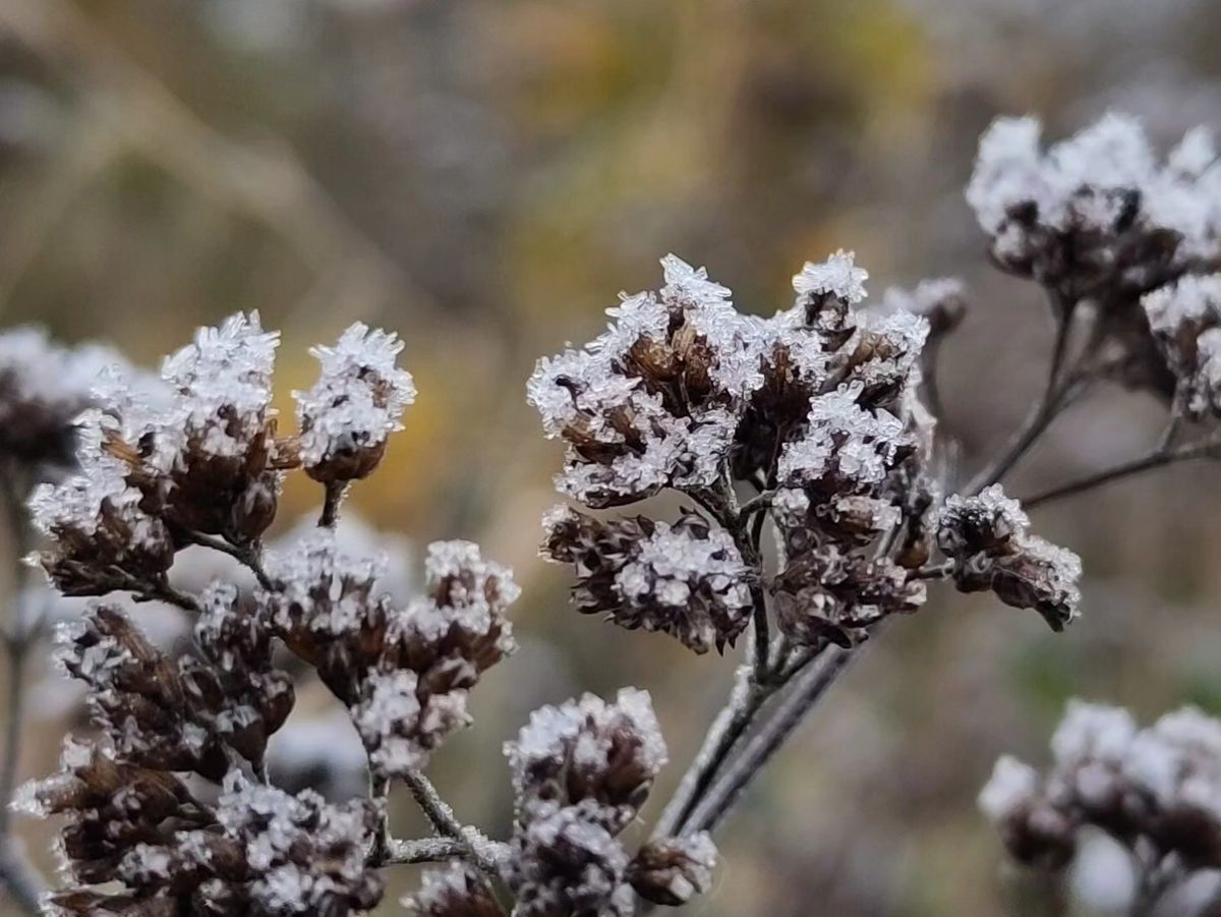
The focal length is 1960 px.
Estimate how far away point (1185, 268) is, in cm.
9.0
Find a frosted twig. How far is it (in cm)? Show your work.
Location: (768, 740)
Edge pixels: (690, 833), (844, 649)
Apparent span = √((844 − 690)² + (833 − 649)²) = 240 px
Physical span ≈ 1.0 cm
Distance from the camera = focal length × physical span ÷ apparent span = 1960 × 1.0 ÷ 240 = 8.2 cm
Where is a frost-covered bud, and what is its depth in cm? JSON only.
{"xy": [652, 392], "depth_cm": 7.0}
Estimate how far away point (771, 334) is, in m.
0.071
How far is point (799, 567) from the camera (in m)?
0.071
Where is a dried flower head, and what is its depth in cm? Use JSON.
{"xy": [655, 574], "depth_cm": 6.9}
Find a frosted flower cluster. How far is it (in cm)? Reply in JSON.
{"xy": [393, 639], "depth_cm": 6.9}
